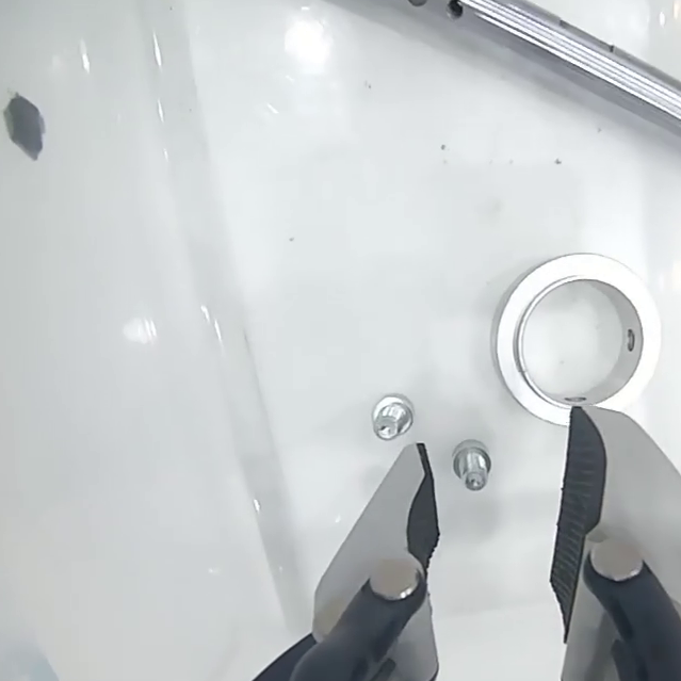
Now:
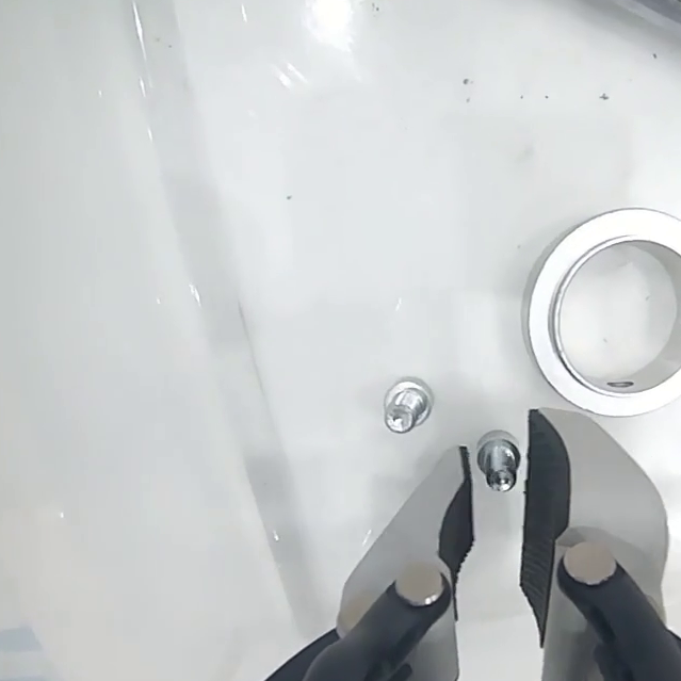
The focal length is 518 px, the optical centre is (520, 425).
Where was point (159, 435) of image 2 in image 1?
[164, 447]
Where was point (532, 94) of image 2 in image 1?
[498, 157]
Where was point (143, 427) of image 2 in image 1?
[150, 440]
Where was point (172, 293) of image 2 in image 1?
[182, 320]
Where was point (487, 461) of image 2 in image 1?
[463, 467]
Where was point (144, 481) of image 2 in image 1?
[148, 489]
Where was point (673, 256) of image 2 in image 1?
[616, 292]
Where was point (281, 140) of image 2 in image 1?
[285, 191]
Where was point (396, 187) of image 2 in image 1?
[383, 232]
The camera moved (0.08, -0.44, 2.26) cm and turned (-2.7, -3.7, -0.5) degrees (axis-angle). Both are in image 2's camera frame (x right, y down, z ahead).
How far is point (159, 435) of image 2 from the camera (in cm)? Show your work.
Match in image 1: (164, 447)
Lens distortion: small
With the camera's turn undone = (164, 447) rotated by (2.7, 3.7, 0.5) degrees = (211, 419)
Shift in x = 211 - 159 = 52 px
Pixels from centre = 211 - 520 = -309 px
Depth = (focal length * move right - pixels from centre * move ahead) / shift = (518 * 0.08 - (-309) * 2.26) / 52 = (41.44 - (-698.34)) / 52 = 739.78 / 52 = 14.2 cm
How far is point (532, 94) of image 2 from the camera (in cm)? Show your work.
Match in image 1: (498, 157)
Lens distortion: too large to triangulate
Depth by eye ≈ 12.2 cm
